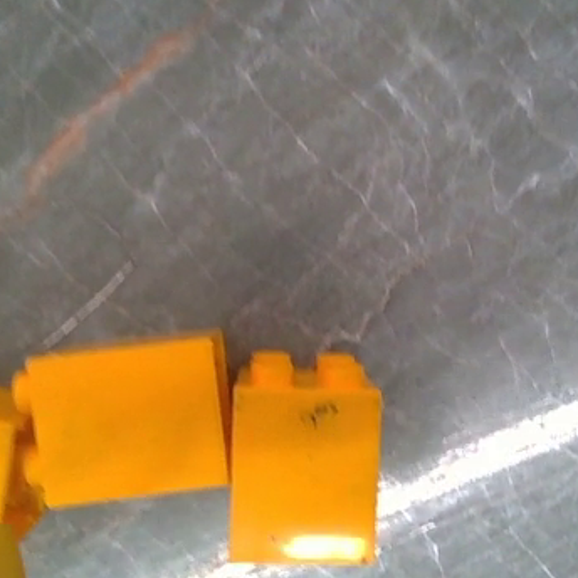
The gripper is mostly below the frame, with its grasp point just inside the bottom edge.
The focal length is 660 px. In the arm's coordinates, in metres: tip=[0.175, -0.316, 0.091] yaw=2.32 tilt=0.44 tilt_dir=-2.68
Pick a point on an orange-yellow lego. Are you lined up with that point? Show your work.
Orange-yellow lego: pixel (306, 425)
Where the gripper would land: (307, 468)
Error right in the image ≈ 0.000 m
Error up in the image ≈ 0.009 m
Image right, in the arm's axes = (cos(yaw), sin(yaw)) = (cos(2.32), sin(2.32)) = (-0.681, 0.732)
Image up, in the arm's axes = (-sin(yaw), cos(yaw)) = (-0.732, -0.681)
Move = error right × image right + error up × image up = 0.000 × (-0.681, 0.732) + 0.009 × (-0.732, -0.681) = (-0.007, -0.006) m
Goal = tip + move = (0.175, -0.316) + (-0.007, -0.006) = (0.168, -0.322) m
Length of the move = √((-0.007)² + (-0.006)²) = 0.009 m
Lined up (within 0.02 m)? 0.009 < 0.02, so yes
